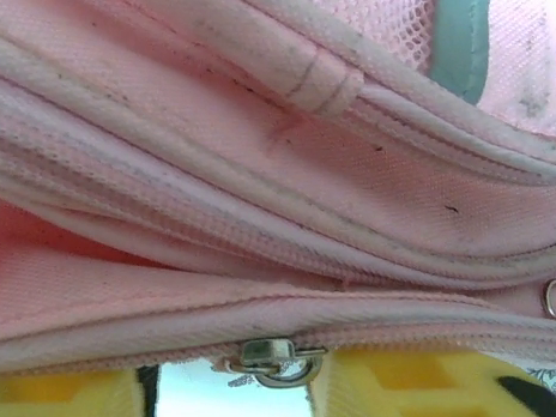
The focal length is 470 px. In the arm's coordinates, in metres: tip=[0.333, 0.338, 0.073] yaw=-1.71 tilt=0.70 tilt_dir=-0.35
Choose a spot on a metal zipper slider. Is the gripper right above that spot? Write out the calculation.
Metal zipper slider: at (273, 357)
Spot straight below the gripper: (228, 328)
Gap right in the image ≈ 0.002 m
Gap up in the image ≈ -0.002 m
Image right, in the arm's axes = (cos(yaw), sin(yaw)) = (cos(-1.71), sin(-1.71)) = (-0.139, -0.990)
Image up, in the arm's axes = (-sin(yaw), cos(yaw)) = (0.990, -0.139)
Move = gap right × image right + gap up × image up = 0.002 × (-0.139, -0.990) + (-0.002) × (0.990, -0.139) = (-0.002, -0.002) m
New position = tip + move = (0.333, 0.338) + (-0.002, -0.002) = (0.331, 0.336) m
Distance to move = √((-0.002)² + (-0.002)²) = 0.003 m
Lined up (within 0.02 m)? 0.003 < 0.02, so yes
